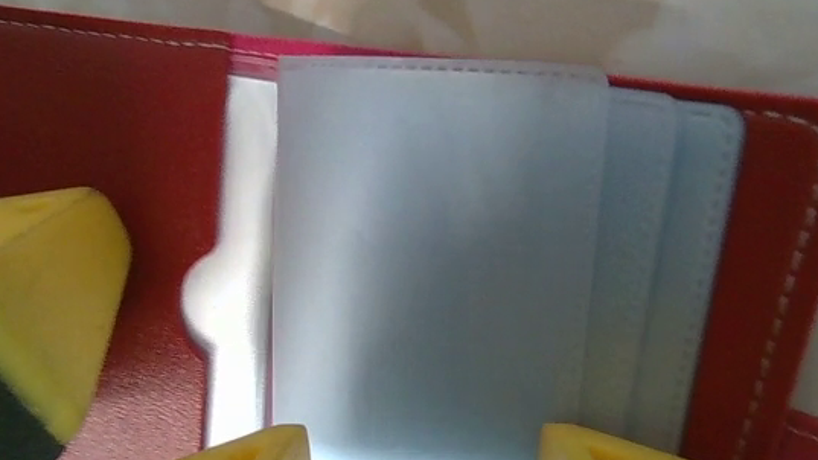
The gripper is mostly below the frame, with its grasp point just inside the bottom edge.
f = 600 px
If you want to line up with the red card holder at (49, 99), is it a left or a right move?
Left.
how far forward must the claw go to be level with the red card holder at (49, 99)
Approximately 0.044 metres.
